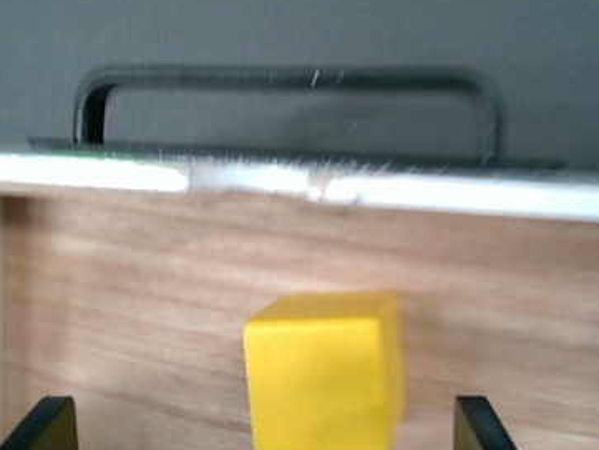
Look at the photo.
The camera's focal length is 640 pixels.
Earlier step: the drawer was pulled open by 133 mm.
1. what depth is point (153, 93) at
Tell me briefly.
Depth: 39.6 centimetres.
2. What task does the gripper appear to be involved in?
Handling a block at a drawer
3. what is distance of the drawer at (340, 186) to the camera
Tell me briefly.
20.2 centimetres or so.
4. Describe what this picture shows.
A wrist or gripper camera looks down at a yellow block on a wood-grain surface that seems to be inside a drawer, with a dark front and a black bar handle at the top and two gripper tips at the bottom corners.
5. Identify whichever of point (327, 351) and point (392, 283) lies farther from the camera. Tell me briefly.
That would be point (392, 283).
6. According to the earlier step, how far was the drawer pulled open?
133 mm
